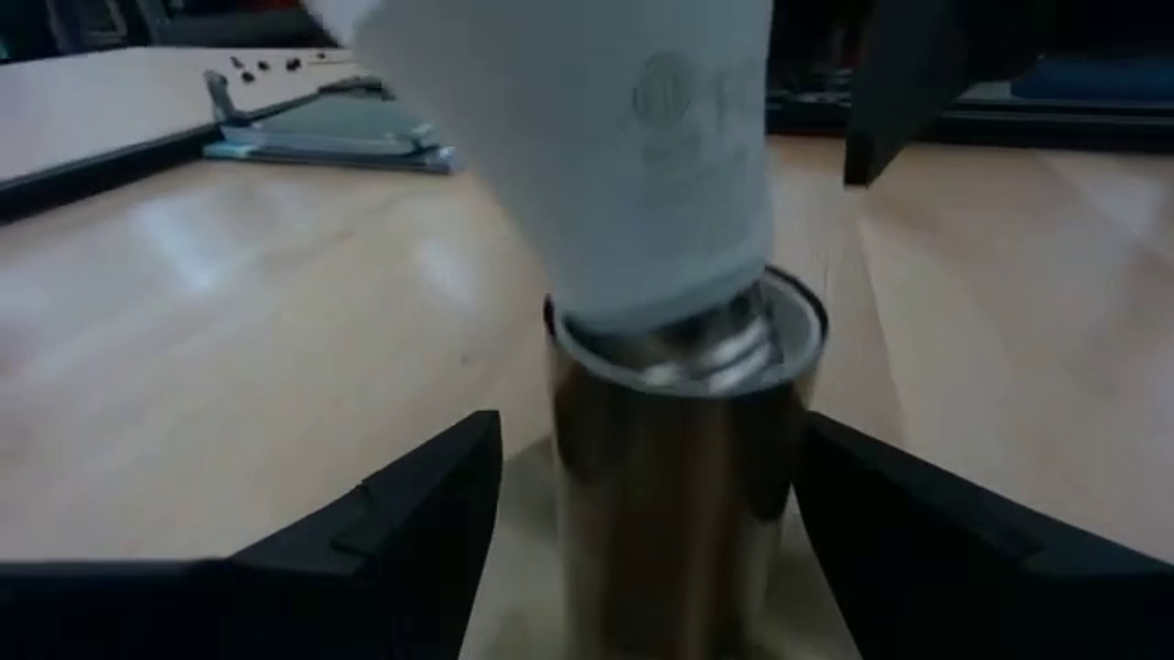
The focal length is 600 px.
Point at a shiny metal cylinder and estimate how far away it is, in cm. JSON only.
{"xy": [679, 448], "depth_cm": 8.0}
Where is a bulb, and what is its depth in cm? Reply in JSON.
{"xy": [593, 98], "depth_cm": 5.9}
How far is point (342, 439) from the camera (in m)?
0.178
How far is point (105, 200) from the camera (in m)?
0.369
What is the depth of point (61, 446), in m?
0.177
